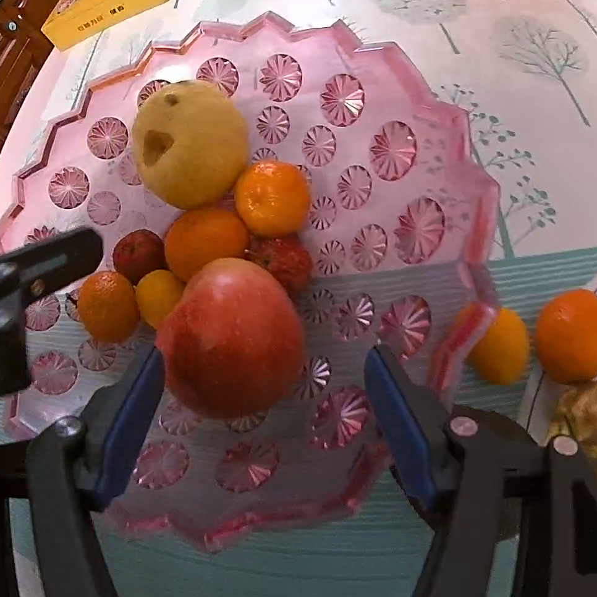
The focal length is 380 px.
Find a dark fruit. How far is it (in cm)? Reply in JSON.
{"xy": [281, 257], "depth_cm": 18.5}
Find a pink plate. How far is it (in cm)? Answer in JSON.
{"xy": [329, 104], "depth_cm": 19.5}
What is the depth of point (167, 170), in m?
0.189
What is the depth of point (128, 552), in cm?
17.4
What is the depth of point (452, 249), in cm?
13.2
